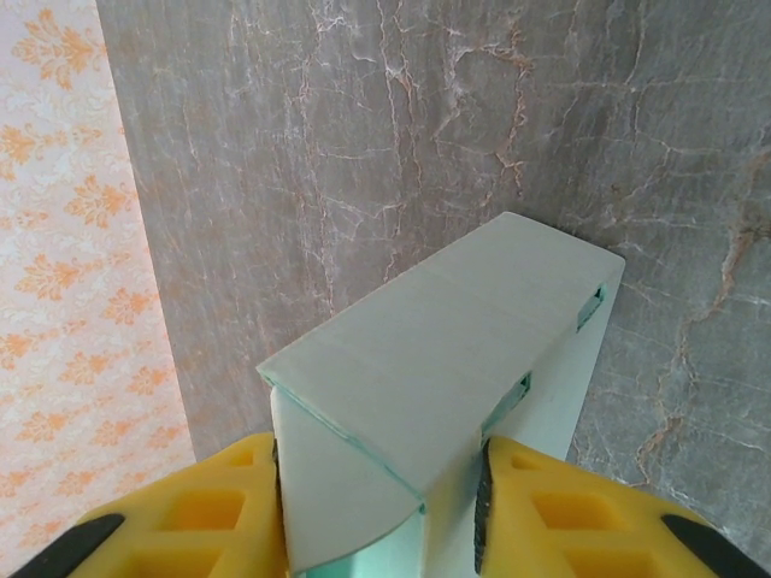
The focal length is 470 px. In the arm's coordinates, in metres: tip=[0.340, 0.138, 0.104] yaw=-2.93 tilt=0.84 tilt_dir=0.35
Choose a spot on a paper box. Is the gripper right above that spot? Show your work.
Paper box: at (389, 397)
Spot straight below the gripper: (593, 306)
Gap right in the picture ≈ -0.001 m
Gap up in the picture ≈ 0.018 m (measured in the arm's xy plane; from this camera angle, the point appears below the landing spot)
Picture right, in the arm's axes = (cos(yaw), sin(yaw)) = (cos(-2.93), sin(-2.93)) = (-0.978, -0.210)
Picture up, in the arm's axes = (-sin(yaw), cos(yaw)) = (0.210, -0.978)
Move = gap right · picture right + gap up · picture up = -0.001 · (-0.978, -0.210) + 0.018 · (0.210, -0.978) = (0.005, -0.017) m
Target = tip + move = (0.340, 0.138) + (0.005, -0.017) = (0.345, 0.121) m
Length of the move = √(0.005² + (-0.017)²) = 0.018 m
Lined up (within 0.02 m)? 0.018 < 0.02, so yes
